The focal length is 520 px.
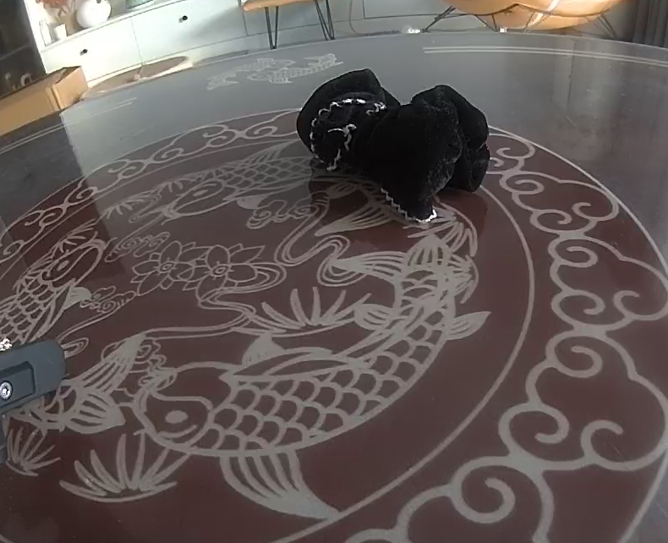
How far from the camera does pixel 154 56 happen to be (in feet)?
9.122

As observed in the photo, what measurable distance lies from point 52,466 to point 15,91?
131.44 inches

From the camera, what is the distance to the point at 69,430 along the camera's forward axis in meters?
0.163

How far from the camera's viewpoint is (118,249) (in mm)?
248

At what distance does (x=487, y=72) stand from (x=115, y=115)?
32.2 cm

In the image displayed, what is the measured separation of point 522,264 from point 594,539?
0.111m

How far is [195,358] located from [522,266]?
0.125 meters

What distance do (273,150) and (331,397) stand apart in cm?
18.7

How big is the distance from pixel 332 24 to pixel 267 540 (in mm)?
2875

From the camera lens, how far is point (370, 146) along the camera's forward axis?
22.6 centimetres

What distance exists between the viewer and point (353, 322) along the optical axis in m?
0.180

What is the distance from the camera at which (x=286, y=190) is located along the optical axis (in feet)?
0.856

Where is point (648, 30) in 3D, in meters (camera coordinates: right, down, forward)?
(1.492, -1.357, 2.138)

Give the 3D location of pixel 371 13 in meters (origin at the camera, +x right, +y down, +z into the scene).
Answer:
(0.147, -1.424, 2.601)

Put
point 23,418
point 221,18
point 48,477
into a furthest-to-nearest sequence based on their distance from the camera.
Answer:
point 221,18
point 23,418
point 48,477

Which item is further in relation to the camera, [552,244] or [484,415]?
[552,244]

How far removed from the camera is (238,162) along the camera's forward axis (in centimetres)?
29.8

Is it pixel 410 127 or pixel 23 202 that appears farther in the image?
pixel 23 202

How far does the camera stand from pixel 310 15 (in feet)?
8.441

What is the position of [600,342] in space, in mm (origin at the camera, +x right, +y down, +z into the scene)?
(88, 21, 157)

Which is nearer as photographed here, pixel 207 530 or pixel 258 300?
pixel 207 530

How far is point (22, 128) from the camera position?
1.746ft

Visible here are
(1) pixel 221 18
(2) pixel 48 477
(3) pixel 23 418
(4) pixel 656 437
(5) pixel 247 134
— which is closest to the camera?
(4) pixel 656 437
